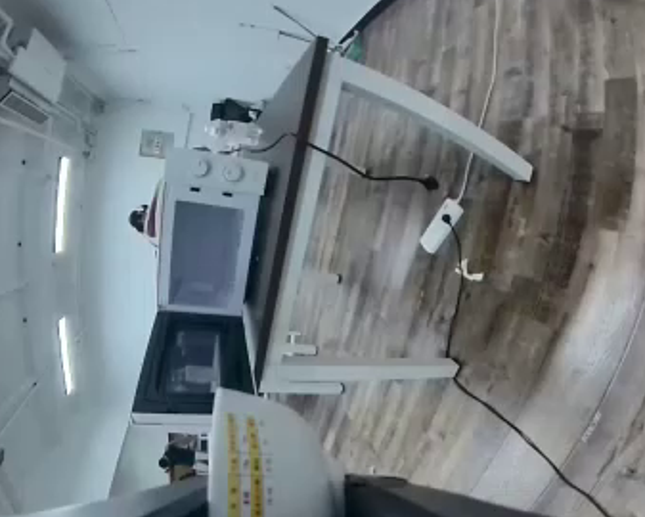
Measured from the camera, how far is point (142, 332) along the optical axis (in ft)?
14.15

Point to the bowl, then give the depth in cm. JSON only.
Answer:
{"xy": [270, 504], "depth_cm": 6.0}

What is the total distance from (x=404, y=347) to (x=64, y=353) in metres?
4.95

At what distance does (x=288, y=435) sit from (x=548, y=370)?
36.07 inches

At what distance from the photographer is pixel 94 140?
3800 millimetres

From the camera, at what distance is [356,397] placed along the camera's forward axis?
1482 mm

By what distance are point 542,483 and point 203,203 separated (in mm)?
1196

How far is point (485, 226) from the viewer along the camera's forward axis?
1000 mm

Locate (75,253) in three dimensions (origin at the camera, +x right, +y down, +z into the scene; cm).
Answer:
(-400.2, -29.0, 384.5)

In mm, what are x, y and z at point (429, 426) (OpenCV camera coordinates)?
(445, 641, 991)

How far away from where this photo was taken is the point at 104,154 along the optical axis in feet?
12.78

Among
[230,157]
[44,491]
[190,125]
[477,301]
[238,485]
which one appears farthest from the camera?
[190,125]

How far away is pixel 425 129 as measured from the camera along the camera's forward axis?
1387 mm

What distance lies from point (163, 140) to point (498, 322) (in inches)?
197.86

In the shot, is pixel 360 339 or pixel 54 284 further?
pixel 54 284

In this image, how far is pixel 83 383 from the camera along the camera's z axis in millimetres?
3781

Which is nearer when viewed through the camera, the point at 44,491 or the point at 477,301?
the point at 477,301

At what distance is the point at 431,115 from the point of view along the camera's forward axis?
2.187 ft
